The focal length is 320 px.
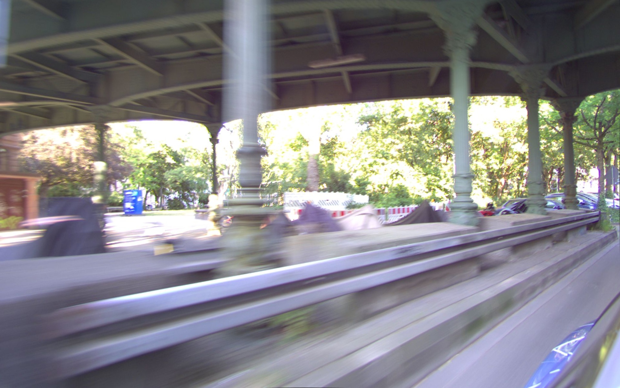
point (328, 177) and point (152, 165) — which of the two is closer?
point (328, 177)

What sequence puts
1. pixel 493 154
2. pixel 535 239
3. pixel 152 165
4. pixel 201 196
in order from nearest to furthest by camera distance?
1. pixel 535 239
2. pixel 493 154
3. pixel 152 165
4. pixel 201 196

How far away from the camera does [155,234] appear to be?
3741 mm

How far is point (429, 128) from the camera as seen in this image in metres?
29.2

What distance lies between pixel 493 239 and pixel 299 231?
9.58 ft

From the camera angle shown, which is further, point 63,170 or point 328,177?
point 63,170

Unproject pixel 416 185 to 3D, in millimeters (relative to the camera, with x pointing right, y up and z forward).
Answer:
(8940, 414, 25938)

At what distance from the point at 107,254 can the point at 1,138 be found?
1422 centimetres

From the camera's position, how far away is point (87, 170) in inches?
1049

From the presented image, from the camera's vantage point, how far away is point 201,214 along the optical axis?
70.3 ft

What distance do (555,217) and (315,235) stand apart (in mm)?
5493

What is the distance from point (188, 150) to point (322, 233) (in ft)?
135

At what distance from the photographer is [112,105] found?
1129 cm

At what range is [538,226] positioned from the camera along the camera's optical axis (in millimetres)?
6130

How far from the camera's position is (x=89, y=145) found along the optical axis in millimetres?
29431

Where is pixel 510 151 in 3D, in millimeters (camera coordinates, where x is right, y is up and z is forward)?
(24451, 4444, 38362)

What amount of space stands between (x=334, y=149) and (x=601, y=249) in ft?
114

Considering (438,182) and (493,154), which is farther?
(493,154)

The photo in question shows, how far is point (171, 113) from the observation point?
42.4ft

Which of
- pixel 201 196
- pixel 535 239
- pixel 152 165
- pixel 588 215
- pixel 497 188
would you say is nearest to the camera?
pixel 535 239

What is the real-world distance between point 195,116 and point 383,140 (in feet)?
52.9

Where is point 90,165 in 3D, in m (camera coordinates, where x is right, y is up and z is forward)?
(-17.78, 1.98, 26.51)

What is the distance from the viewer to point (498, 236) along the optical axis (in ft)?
16.4
